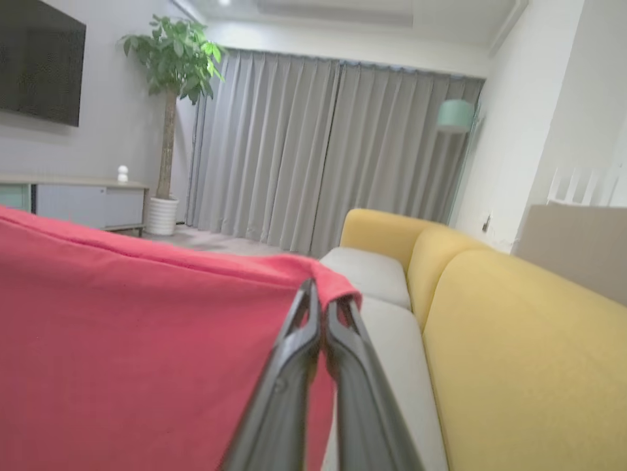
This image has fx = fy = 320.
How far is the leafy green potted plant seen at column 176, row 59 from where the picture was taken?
2.83 m
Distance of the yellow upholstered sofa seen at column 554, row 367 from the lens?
0.42 m
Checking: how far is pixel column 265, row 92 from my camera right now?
3.55 m
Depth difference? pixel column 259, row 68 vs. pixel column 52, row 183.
1.53 m
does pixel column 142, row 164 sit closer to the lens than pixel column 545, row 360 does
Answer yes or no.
no
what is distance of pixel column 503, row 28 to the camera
2.48 m
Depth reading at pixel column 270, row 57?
3.49 m
